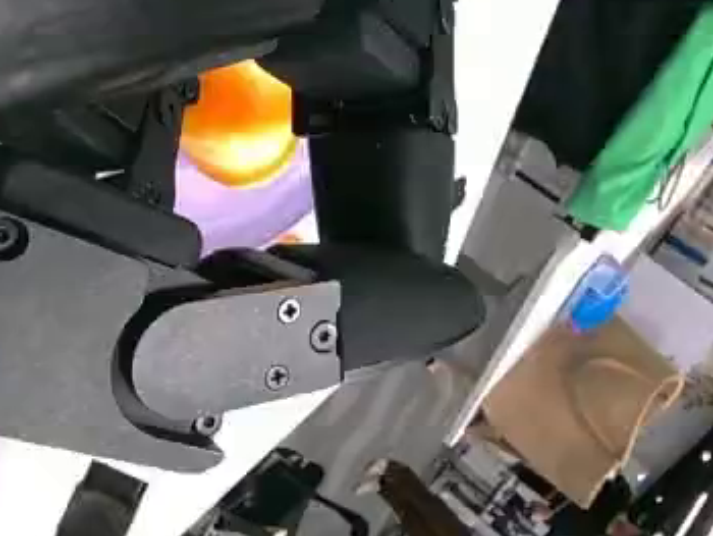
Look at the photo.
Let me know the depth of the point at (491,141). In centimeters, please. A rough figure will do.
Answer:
72 centimeters
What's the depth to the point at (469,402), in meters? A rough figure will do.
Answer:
1.40 meters
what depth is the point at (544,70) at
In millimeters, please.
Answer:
921 millimeters
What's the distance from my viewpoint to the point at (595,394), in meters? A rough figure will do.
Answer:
1.40 meters
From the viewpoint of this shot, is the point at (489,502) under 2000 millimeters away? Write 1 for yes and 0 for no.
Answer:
0
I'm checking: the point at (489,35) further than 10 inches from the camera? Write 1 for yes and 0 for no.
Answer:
1
